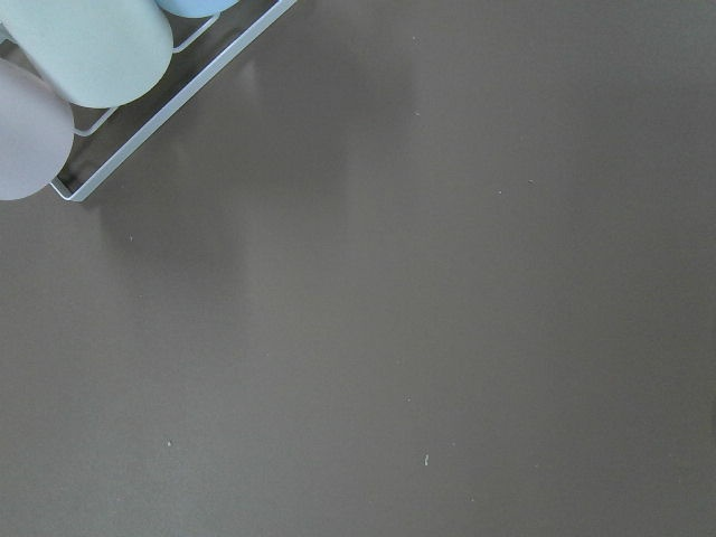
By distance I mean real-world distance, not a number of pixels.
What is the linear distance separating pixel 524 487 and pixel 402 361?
0.122m

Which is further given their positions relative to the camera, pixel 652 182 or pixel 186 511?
pixel 186 511

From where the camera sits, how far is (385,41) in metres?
0.361

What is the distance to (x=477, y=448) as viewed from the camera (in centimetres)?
36.6

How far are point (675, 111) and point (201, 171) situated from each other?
1.077ft

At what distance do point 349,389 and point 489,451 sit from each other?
107mm

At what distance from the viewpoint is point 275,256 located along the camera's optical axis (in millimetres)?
373

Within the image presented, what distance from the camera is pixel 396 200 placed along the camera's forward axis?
0.364 meters

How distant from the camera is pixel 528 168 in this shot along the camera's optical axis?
0.357 meters

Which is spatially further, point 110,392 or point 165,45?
point 110,392

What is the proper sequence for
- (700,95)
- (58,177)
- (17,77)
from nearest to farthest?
1. (17,77)
2. (700,95)
3. (58,177)

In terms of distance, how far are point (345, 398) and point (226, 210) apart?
159mm

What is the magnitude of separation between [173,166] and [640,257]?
33.2 cm

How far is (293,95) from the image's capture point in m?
0.368

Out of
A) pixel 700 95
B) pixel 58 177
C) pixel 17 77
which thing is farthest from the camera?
pixel 58 177

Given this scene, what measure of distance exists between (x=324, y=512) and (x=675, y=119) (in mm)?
365

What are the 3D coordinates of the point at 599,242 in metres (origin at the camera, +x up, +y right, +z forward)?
(0.020, 0.164, 0.355)

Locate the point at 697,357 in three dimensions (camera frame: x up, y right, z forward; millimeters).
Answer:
(-58, 230, 352)

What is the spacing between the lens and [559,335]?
359mm

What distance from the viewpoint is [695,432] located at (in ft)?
1.161

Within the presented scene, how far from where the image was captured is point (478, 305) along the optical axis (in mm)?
362

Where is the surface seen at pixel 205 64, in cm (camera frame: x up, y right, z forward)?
(14.8, -10.9, 37.1)

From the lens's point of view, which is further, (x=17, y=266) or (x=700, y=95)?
(x=17, y=266)
